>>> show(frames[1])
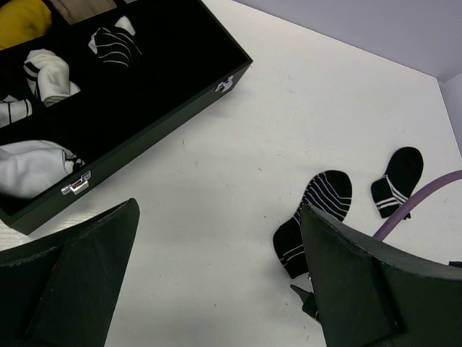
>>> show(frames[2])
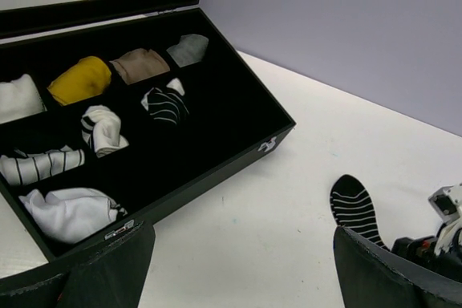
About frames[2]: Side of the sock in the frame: right.
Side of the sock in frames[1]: right.
